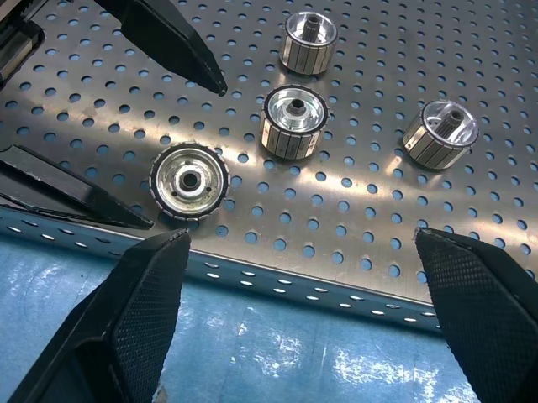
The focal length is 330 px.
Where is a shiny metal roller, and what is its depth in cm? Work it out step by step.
Position in the image: (296, 112)
Opposite edges: (278, 156), (304, 87)
Span in the image = √((304 - 278)² + (156 - 87)²) = 74 px
Actual span ≈ 4.4 cm
Depth = focal length · actual span / span in the image = 330 · 4.4 / 74 = 19.6 cm
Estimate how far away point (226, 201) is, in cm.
19.0
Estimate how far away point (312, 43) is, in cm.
22.0
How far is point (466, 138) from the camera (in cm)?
20.2
